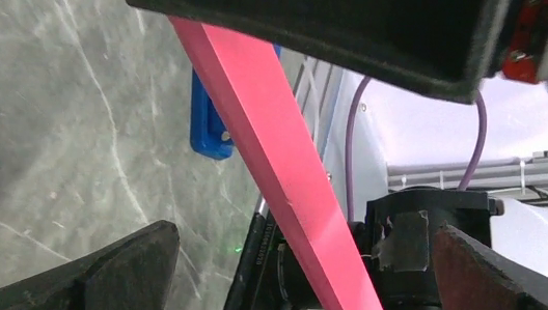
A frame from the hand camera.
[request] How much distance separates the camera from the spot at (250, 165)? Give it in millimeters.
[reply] 138 millimeters
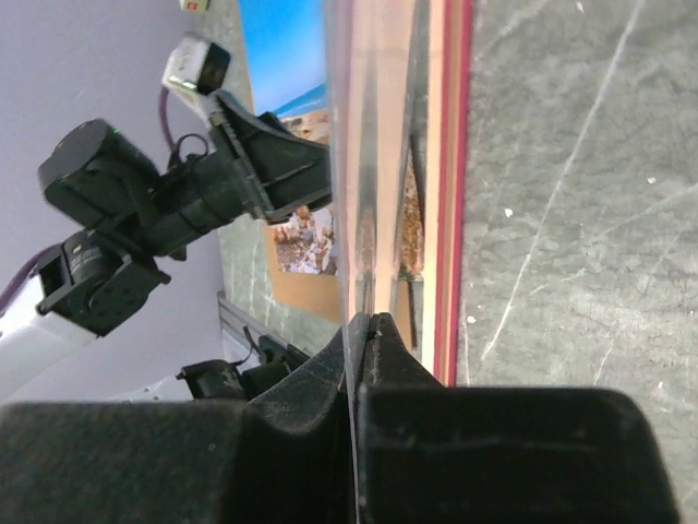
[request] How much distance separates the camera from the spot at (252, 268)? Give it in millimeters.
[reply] 749 millimeters
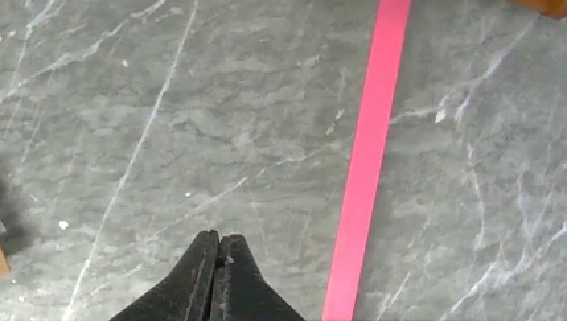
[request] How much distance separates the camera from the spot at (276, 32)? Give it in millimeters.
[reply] 430 millimeters
